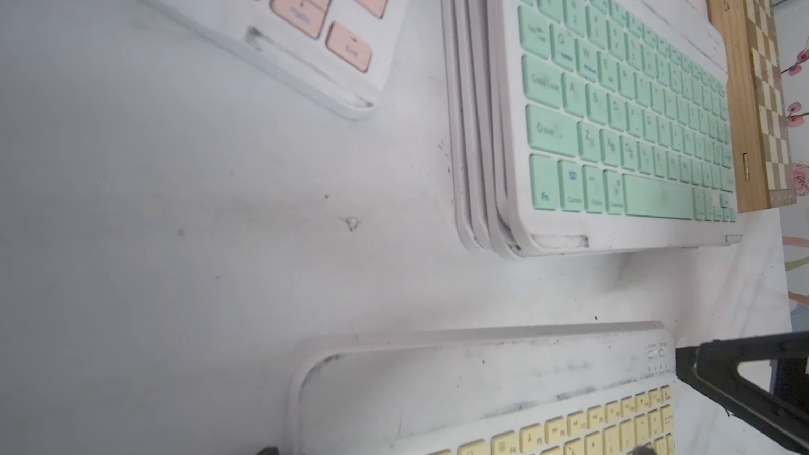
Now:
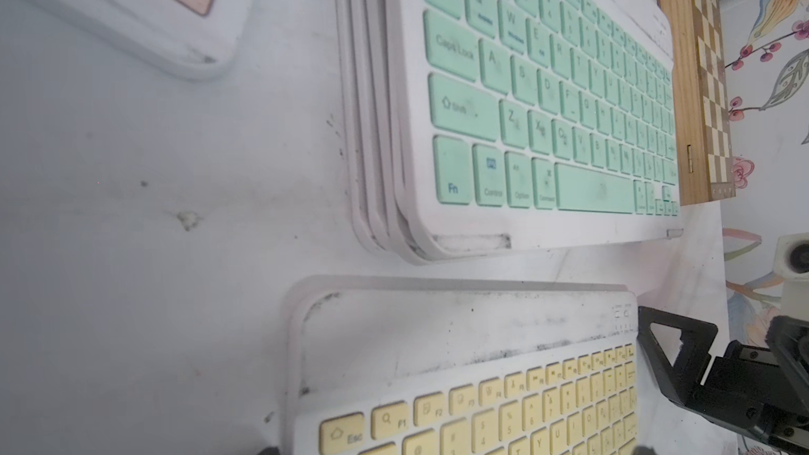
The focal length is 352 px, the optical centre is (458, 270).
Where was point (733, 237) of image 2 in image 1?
[795, 246]
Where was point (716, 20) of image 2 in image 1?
[770, 28]
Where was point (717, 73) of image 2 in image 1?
[773, 81]
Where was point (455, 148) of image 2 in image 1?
[545, 164]
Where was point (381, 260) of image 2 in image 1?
[478, 257]
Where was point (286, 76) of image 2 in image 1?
[412, 111]
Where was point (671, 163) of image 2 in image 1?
[728, 171]
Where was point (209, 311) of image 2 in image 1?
[364, 292]
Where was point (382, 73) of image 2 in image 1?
[486, 106]
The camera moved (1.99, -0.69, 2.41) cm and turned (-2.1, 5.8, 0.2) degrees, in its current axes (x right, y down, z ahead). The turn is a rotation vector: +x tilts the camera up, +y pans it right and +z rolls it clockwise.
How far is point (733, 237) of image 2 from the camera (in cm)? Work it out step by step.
Match in image 1: (795, 246)
Lens distortion: small
Corrected for the turn = (795, 246) rotated by (2.1, -5.8, -0.2) degrees = (733, 235)
Shift in y = 235 - 237 = -2 px, too small to triangulate
Depth ≈ 55.2 cm
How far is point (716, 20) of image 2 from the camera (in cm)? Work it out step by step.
Match in image 1: (770, 28)
Lens distortion: small, but non-square pixels can throw off triangulation
Depth ≈ 38.7 cm
